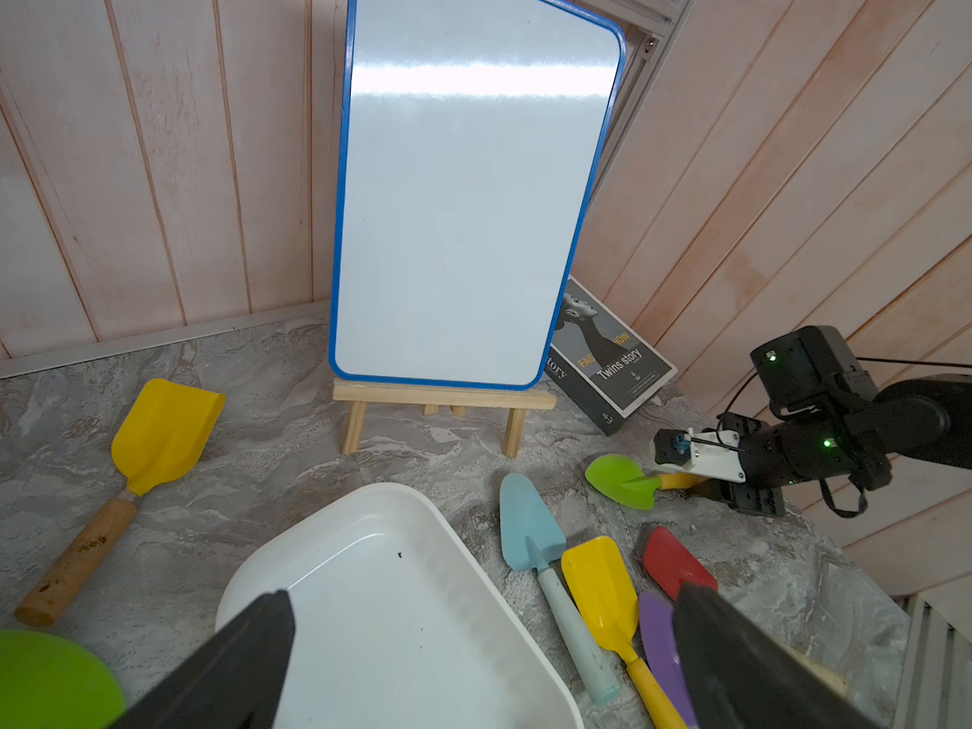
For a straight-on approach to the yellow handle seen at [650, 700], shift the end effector 14.2cm right and 29.9cm down.
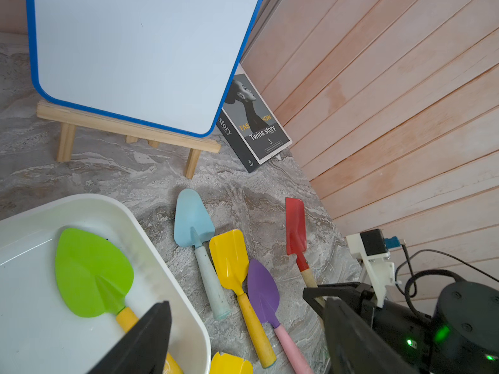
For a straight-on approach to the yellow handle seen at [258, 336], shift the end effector 1.7cm right and 25.7cm down.
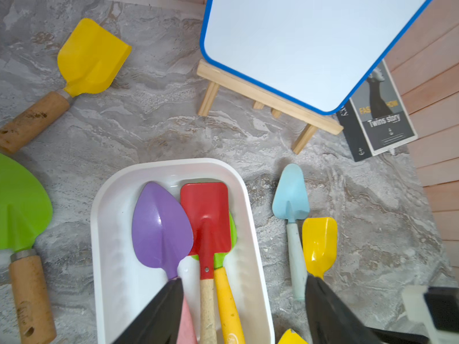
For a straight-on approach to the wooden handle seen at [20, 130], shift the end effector 23.8cm left and 3.6cm up.
